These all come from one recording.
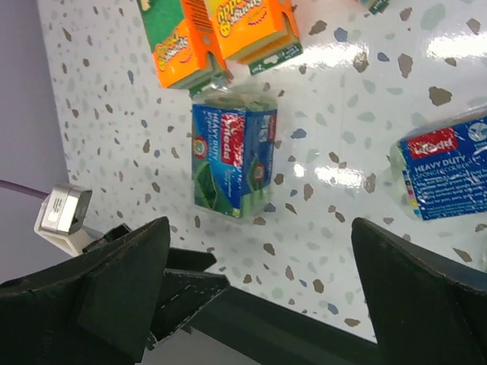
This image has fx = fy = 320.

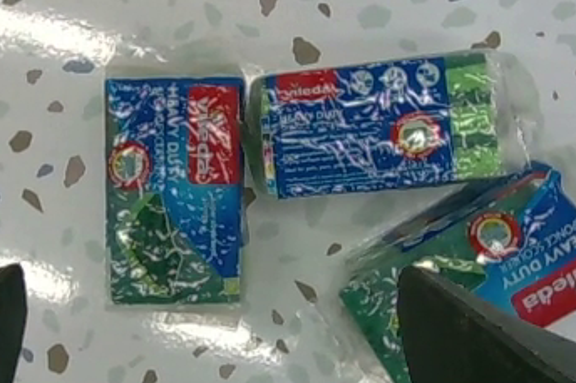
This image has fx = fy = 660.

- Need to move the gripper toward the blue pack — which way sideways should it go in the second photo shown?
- Left.
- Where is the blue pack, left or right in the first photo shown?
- Right.
